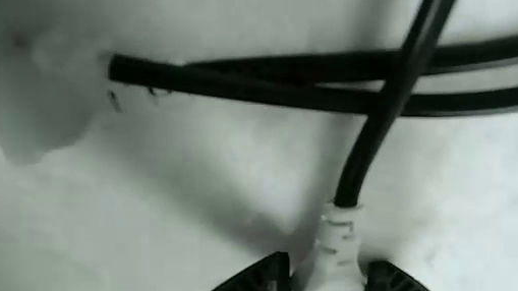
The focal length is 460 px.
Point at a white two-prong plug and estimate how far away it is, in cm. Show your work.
Pixel: (325, 283)
Opposite edges: (294, 280), (364, 280)
Size in the image = 364 - 294 = 70 px
Physical size ≈ 1.8 cm
Depth = focal length × physical size / size in the image = 460 × 1.8 / 70 = 11.8 cm
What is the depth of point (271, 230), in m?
0.119
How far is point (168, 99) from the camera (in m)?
0.099
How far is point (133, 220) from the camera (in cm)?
12.3
